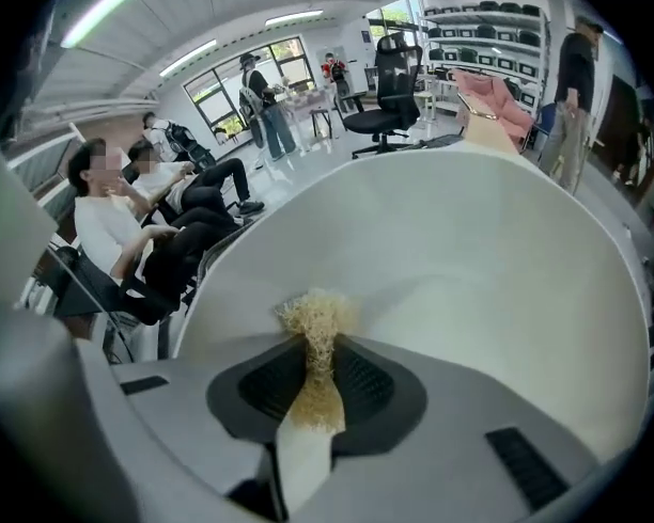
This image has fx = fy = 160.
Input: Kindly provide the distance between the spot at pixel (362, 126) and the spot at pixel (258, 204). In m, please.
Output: 1.15 m
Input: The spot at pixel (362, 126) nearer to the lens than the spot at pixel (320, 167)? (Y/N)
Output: Y
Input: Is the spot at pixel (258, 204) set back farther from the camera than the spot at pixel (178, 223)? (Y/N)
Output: Y
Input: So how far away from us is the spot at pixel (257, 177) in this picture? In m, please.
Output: 2.07 m
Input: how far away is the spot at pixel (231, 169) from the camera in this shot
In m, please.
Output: 1.24 m
